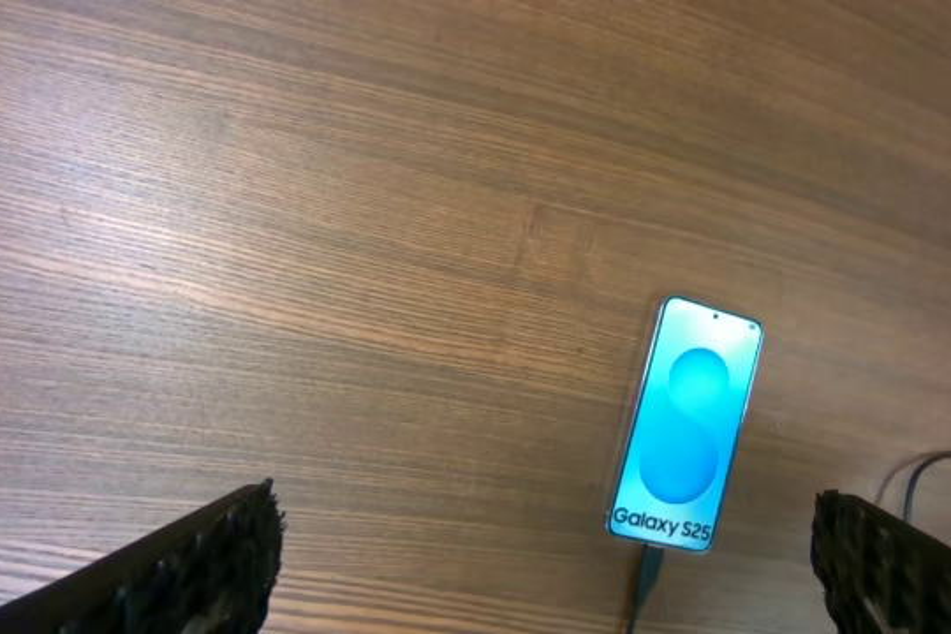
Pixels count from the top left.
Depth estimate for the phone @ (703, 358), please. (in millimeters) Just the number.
347

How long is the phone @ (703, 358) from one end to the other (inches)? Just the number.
5.7

